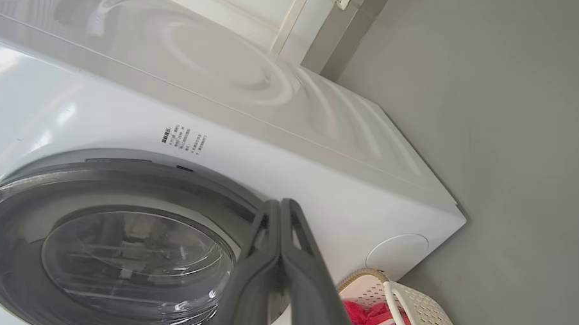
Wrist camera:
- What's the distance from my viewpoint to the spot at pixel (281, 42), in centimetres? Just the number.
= 122.6
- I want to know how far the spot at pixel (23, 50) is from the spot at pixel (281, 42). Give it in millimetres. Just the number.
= 1021
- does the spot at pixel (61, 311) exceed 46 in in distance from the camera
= No
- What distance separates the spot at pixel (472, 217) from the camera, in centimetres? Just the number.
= 52.7
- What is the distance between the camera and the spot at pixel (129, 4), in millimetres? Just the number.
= 548
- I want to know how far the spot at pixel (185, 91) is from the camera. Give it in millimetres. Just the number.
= 384
